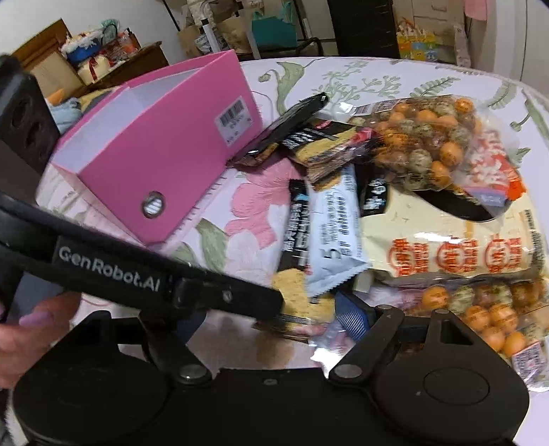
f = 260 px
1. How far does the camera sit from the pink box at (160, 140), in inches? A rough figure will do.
8 in
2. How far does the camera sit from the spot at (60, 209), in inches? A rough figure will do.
16 in
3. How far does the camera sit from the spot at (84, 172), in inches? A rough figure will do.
6 in
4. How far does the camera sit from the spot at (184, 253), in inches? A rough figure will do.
9 in
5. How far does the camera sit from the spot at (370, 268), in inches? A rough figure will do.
6 in
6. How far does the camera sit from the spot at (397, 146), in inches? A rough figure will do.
6 in
